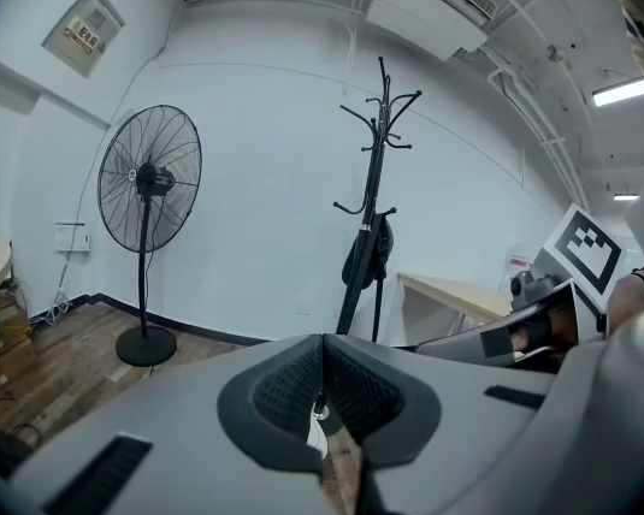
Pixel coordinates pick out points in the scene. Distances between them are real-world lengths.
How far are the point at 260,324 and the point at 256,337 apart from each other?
12.1 cm

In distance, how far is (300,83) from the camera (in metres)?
1.056

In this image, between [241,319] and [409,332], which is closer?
[241,319]

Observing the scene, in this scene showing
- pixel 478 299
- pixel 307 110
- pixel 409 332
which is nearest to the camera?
pixel 478 299

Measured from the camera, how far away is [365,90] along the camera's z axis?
1.151 m

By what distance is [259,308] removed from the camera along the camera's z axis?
1.278 m

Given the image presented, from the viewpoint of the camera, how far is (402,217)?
1379 millimetres

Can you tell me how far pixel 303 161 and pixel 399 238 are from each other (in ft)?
3.092

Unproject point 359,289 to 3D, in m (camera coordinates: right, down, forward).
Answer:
(0.145, 0.126, 0.701)

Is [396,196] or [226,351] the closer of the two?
[226,351]

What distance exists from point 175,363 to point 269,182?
1341 millimetres

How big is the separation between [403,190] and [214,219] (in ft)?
4.741

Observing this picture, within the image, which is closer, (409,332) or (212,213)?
(212,213)

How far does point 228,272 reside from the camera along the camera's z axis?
47.20 inches

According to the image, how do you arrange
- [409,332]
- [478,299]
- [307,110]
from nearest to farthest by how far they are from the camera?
[478,299] → [307,110] → [409,332]

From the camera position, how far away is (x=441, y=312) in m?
1.619

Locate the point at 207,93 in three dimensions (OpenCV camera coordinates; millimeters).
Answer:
(-876, -1234, 934)

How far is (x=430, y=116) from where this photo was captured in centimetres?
128.2

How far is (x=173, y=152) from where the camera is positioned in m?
0.718

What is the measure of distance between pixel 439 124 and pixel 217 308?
252.5 centimetres

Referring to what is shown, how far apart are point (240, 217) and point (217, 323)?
810mm

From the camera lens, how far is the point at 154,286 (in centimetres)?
109.8

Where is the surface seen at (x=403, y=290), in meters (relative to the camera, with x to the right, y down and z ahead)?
(0.699, 0.290, 1.481)
